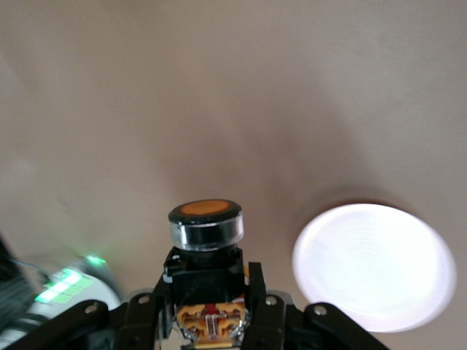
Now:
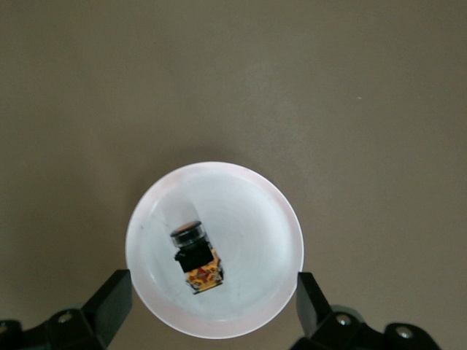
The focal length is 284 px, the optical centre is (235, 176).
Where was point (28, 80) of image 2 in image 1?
[203, 143]
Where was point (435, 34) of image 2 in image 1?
out of view
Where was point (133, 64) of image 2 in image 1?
[283, 122]
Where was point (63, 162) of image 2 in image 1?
[237, 201]
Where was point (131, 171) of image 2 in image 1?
[290, 207]
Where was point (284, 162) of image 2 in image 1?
[429, 196]
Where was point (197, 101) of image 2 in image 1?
[342, 148]
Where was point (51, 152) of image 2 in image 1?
[227, 194]
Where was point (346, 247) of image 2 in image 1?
out of view
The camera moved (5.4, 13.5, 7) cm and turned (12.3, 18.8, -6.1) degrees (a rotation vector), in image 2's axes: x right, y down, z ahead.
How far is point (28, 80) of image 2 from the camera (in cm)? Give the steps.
Match in image 1: (203, 143)
Lens distortion: small
With the camera's turn undone = (203, 143) rotated by (-12.3, -18.8, 6.1) degrees = (102, 196)
Disparity in y = 196 − 80 = 116 px
Pixels from centre = 196 − 176 = 20 px
Depth = (focal length × move down − pixels from centre × move ahead) ÷ disparity = (284 × 13.5 − 20 × 7) ÷ 116 = (3834 − 140) ÷ 116 = 3694 ÷ 116 = 31.8 cm
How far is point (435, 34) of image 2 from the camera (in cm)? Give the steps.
Match in image 1: out of view, so can't triangulate
Depth ≈ 29.5 cm
